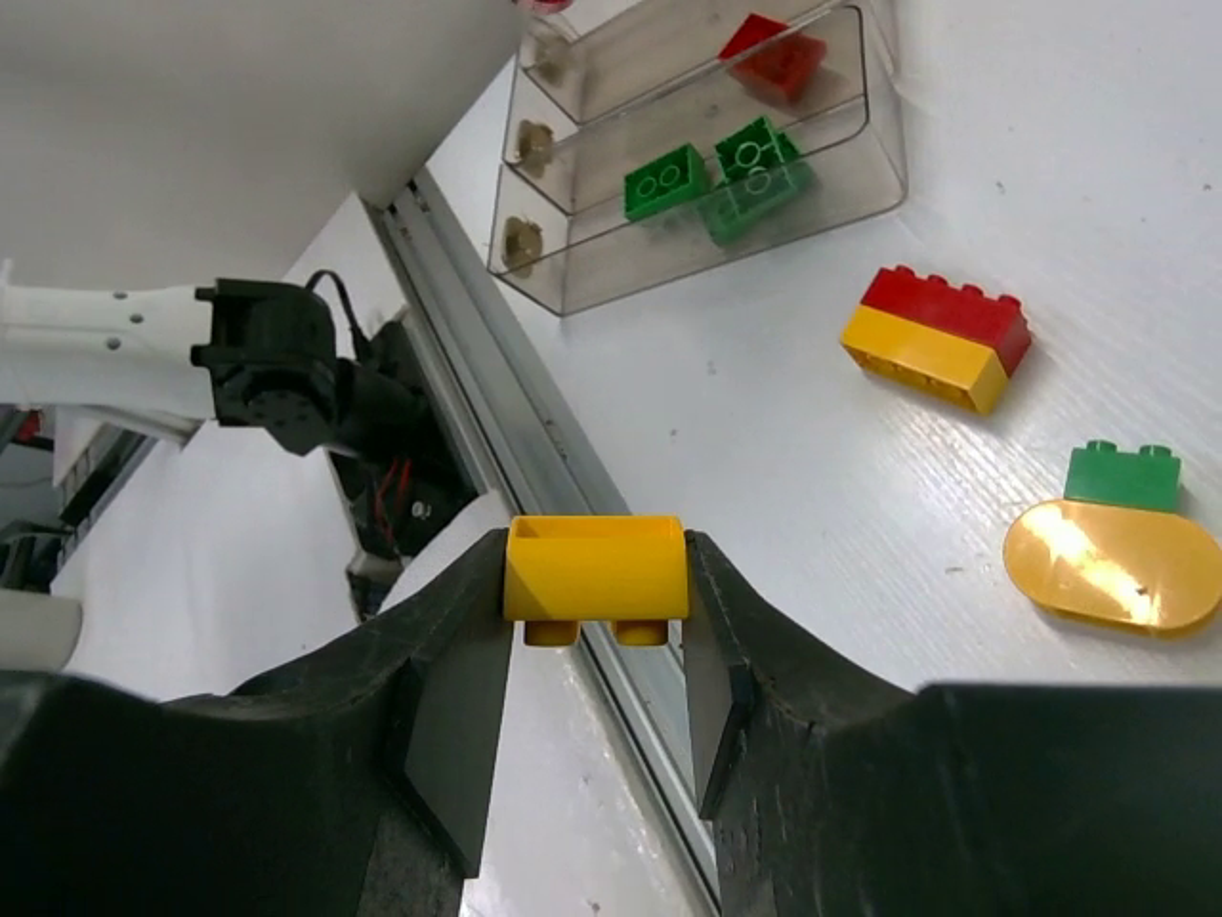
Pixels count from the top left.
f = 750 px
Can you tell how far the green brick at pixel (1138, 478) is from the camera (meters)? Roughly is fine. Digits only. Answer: 0.25
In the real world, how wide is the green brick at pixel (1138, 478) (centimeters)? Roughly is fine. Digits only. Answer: 2
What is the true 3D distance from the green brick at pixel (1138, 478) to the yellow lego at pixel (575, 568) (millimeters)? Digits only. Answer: 216
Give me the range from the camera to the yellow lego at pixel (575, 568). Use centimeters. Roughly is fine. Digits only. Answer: 13
